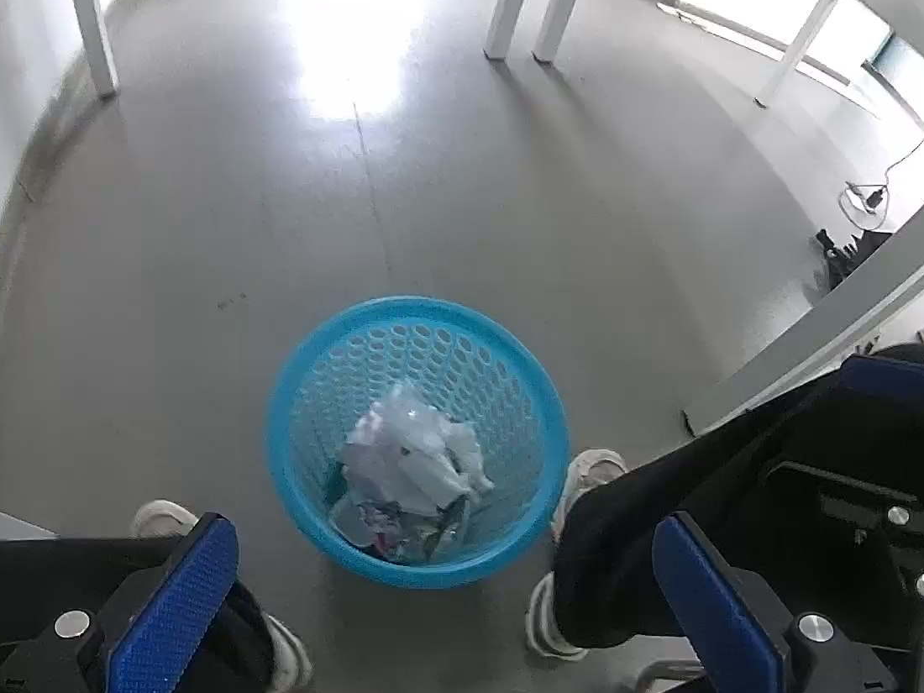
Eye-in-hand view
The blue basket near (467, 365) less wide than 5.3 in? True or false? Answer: False
